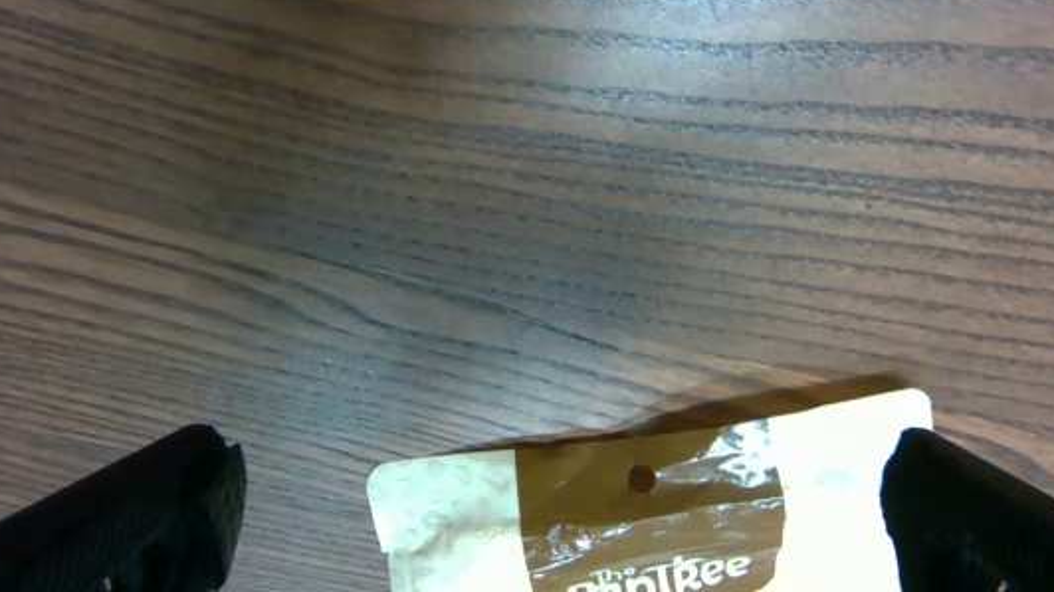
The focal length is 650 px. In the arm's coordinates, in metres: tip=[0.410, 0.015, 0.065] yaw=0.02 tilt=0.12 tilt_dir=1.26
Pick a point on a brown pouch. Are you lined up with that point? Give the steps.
Brown pouch: at (734, 509)
Spot straight below the gripper: (526, 276)
Offset right in the picture ~ 0.055 m
Offset up in the picture ~ -0.061 m
Picture right, in the arm's axes = (cos(yaw), sin(yaw)) = (cos(0.02), sin(0.02)) = (1.000, 0.020)
Picture up, in the arm's axes = (-sin(yaw), cos(yaw)) = (-0.020, 1.000)
Move = offset right * picture right + offset up * picture up = 0.055 * (1.000, 0.020) + (-0.061) * (-0.020, 1.000) = (0.056, -0.060) m
Goal = tip + move = (0.410, 0.015) + (0.056, -0.060) = (0.466, -0.045) m
Distance to move = sqrt(0.056**2 + (-0.060)**2) = 0.082 m
Lined up (within 0.02 m)? 0.082 >= 0.02, so no
